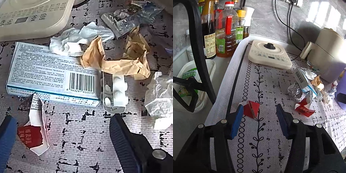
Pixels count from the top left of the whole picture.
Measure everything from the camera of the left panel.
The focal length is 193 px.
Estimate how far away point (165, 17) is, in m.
0.268
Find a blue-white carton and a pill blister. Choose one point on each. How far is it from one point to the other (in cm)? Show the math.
Blue-white carton: at (52, 77), depth ~ 20.9 cm
Pill blister: at (116, 92), depth ~ 19.8 cm
Offset in the image plane ~ 7.0 cm
Depth offset = 20.9 - 19.8 = 1.1 cm
Distance = sqrt(offset in the image plane**2 + depth offset**2) = sqrt(7.0**2 + 1.1**2) = 7.1 cm
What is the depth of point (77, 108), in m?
0.229
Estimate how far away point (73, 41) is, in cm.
21.2
